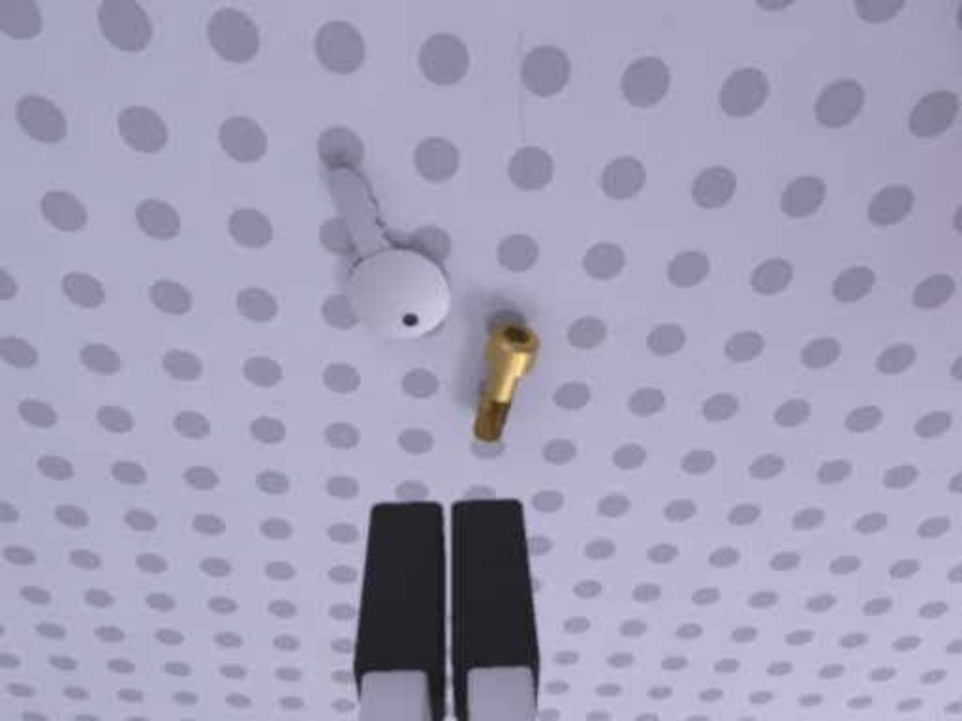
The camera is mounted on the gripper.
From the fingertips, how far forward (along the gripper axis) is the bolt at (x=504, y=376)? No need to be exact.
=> about 3in
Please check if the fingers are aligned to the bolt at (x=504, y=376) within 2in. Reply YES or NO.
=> YES
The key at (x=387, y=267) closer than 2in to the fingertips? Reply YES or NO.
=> NO
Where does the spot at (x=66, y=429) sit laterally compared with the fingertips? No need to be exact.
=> 4in left
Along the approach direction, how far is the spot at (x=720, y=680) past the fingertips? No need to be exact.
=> about 3in
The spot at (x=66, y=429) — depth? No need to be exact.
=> about 8in
